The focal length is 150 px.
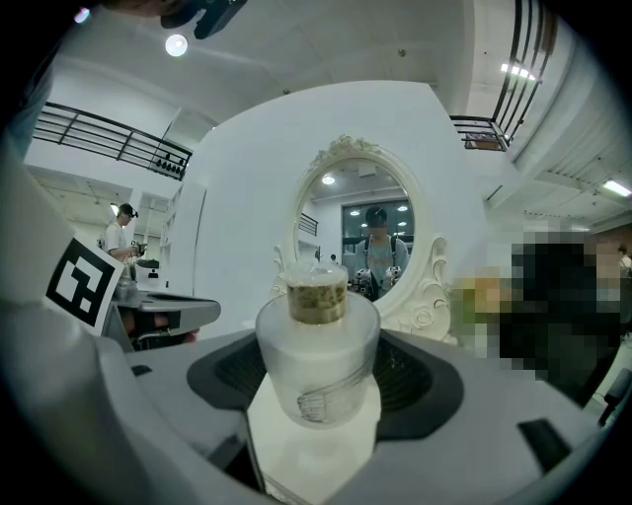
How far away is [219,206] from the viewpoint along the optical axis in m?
1.066

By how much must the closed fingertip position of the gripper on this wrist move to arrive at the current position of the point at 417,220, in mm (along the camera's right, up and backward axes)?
(310, 158, -289)

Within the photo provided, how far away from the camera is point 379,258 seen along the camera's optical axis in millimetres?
473

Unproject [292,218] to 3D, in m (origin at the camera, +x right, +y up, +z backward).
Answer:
(-0.104, 0.157, -0.626)

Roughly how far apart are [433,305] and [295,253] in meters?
0.512

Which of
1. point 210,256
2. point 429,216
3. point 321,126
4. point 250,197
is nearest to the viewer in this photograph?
point 429,216

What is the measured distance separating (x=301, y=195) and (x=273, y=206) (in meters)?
0.171

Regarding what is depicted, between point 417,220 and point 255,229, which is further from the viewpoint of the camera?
point 255,229

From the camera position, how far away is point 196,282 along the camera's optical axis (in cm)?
119.2

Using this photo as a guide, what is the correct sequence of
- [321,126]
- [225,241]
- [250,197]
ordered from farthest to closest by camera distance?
1. [225,241]
2. [250,197]
3. [321,126]

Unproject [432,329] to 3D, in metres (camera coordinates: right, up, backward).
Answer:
(0.316, -0.206, -0.324)

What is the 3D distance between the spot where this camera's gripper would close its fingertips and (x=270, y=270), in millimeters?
590

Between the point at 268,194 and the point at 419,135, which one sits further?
the point at 268,194

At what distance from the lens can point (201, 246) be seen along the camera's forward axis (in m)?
1.185

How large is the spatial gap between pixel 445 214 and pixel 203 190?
1962 mm

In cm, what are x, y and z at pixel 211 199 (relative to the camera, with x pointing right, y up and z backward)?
(-100.2, 52.9, -120.3)

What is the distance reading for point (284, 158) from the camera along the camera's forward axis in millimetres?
702

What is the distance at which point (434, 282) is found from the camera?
1.124ft

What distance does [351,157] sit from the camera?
0.521 m

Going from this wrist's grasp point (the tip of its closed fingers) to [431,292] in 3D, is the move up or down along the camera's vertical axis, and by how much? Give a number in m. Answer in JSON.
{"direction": "down", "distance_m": 0.050}

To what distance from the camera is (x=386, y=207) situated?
477 mm

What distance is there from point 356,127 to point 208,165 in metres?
1.935

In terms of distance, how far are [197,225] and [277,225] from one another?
1.228m

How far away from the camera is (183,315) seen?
11.2cm

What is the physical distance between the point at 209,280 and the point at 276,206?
86.9cm

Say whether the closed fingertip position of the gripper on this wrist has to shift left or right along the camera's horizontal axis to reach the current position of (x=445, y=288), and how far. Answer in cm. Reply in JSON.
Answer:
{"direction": "right", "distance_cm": 35.7}
